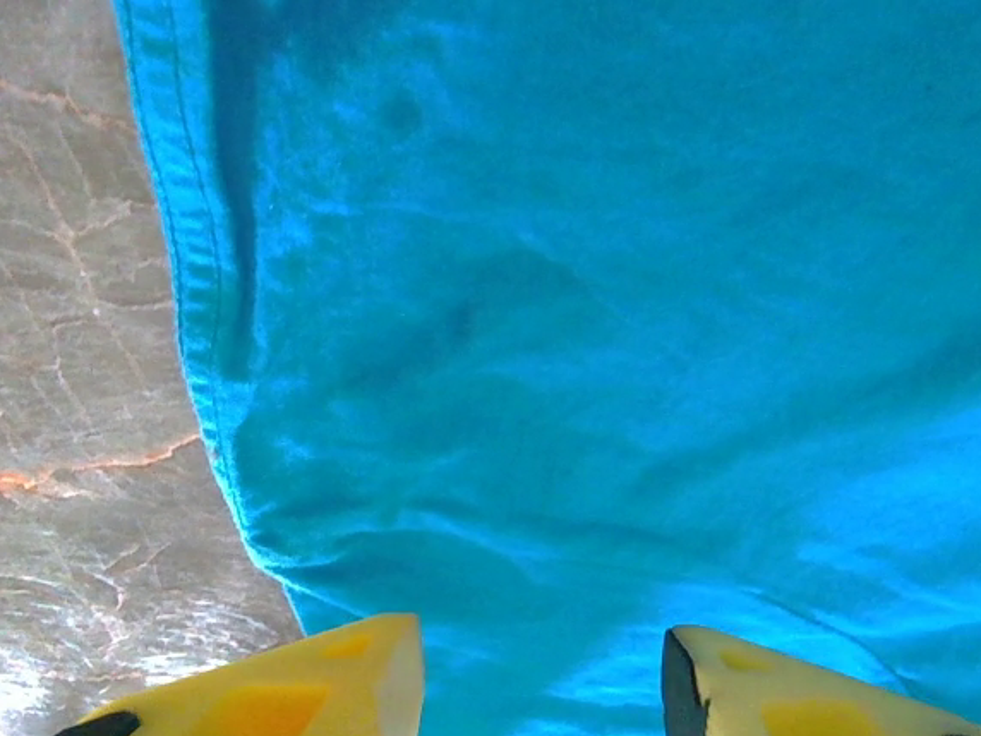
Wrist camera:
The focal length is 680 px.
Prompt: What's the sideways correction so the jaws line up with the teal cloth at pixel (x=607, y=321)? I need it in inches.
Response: Laterally, the teal cloth lies away from the gripper tips by 0.5 inches right.

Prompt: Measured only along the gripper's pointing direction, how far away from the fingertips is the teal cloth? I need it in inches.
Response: Moving straight along its axis, the tool tip reaches the level of the teal cloth after 2.2 inches.

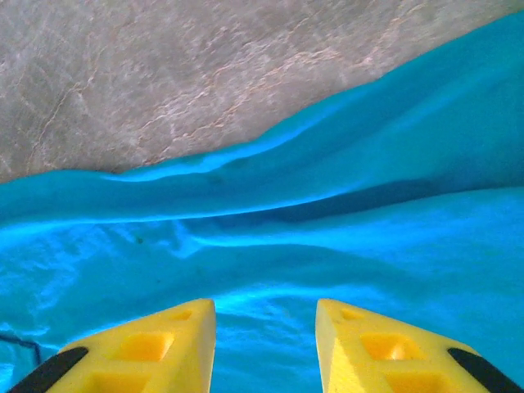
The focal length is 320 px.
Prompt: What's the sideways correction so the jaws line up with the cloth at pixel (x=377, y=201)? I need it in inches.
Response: Laterally, the cloth lies away from the gripper tips by 2.3 inches right.

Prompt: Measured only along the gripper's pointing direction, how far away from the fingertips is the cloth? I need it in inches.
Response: Moving straight along its axis, the tool tip reaches the level of the cloth after 3.2 inches.

